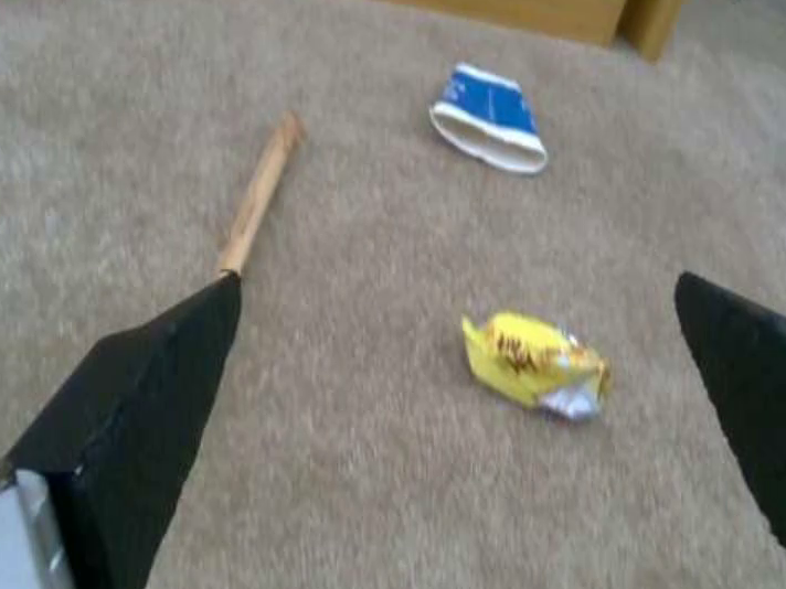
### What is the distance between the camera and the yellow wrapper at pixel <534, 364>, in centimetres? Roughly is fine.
About 35 cm.

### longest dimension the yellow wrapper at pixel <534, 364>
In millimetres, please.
100 mm end to end.

